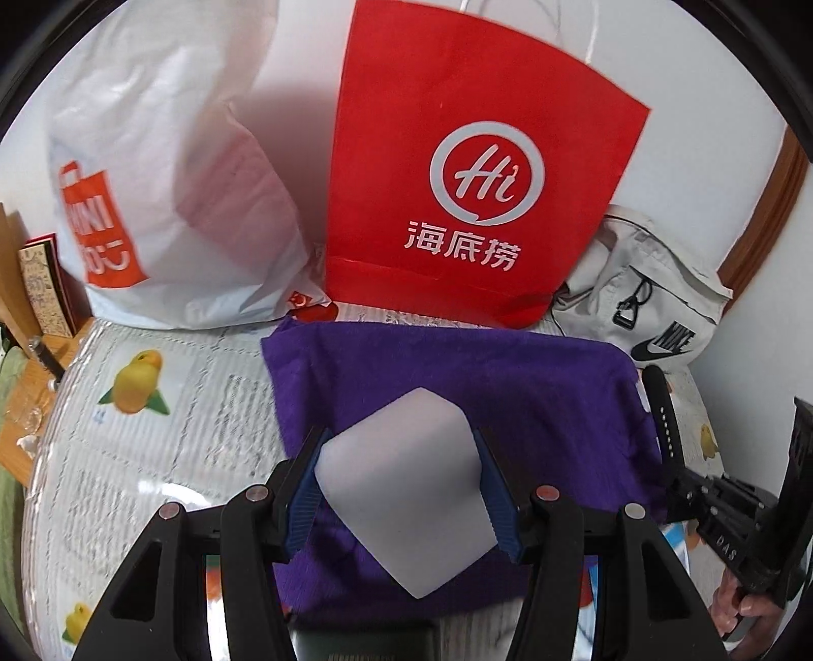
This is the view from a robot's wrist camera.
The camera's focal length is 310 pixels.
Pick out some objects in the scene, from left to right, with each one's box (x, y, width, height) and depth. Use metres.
1. purple cloth: [262, 320, 402, 303], 0.270 m
2. red paper bag: [327, 0, 321, 327], 0.185 m
3. white nike bag: [551, 205, 181, 166], 0.271 m

